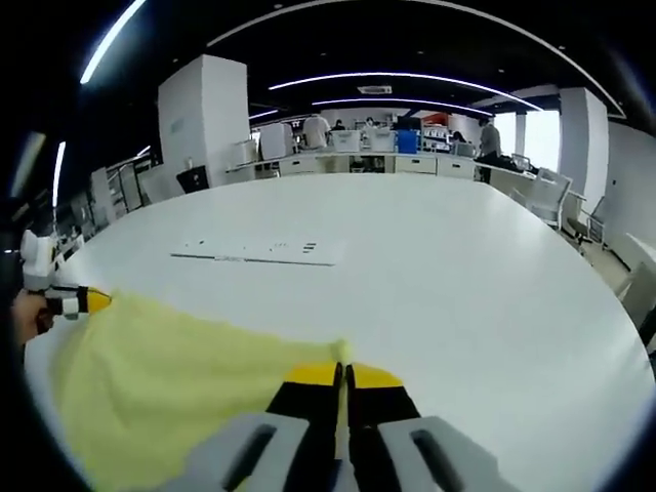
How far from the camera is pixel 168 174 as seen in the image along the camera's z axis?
2.148 m

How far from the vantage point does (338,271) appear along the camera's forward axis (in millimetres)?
223

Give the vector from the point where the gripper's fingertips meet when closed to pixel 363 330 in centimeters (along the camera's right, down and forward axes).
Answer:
(0.6, -0.5, 2.6)

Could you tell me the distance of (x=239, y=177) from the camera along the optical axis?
96.07 inches

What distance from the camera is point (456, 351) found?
0.126 metres

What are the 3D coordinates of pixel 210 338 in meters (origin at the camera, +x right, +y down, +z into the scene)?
(-0.104, 0.062, 0.144)

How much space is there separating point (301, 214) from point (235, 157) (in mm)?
2372

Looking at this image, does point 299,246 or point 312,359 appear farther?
point 299,246

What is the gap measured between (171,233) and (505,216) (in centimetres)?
75.3

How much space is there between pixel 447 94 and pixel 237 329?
6.737m

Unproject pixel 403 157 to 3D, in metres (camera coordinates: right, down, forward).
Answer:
(0.593, -0.978, 1.781)

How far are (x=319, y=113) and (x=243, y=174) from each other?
4.425 meters

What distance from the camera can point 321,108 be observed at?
204.51 inches

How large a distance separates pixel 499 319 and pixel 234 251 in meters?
0.321

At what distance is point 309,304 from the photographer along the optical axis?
182mm

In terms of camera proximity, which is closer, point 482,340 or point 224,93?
point 482,340

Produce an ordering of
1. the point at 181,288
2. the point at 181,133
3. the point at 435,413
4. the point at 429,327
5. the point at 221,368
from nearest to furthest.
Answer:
1. the point at 435,413
2. the point at 221,368
3. the point at 429,327
4. the point at 181,288
5. the point at 181,133

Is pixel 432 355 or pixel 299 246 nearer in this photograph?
pixel 432 355

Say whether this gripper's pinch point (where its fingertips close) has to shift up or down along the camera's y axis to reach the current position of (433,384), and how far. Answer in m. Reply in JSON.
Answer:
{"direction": "down", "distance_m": 0.020}

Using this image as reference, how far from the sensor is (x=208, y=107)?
69.61 inches

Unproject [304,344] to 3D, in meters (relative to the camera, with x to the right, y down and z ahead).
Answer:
(-0.024, 0.057, 0.140)

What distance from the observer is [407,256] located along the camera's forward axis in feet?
0.781

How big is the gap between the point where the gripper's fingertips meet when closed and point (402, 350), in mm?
33

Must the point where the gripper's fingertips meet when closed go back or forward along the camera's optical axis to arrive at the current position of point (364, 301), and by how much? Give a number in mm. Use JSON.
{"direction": "forward", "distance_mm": 53}

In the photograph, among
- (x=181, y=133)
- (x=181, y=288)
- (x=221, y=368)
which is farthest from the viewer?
(x=181, y=133)

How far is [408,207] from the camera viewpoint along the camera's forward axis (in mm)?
389

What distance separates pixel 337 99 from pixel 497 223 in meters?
6.499
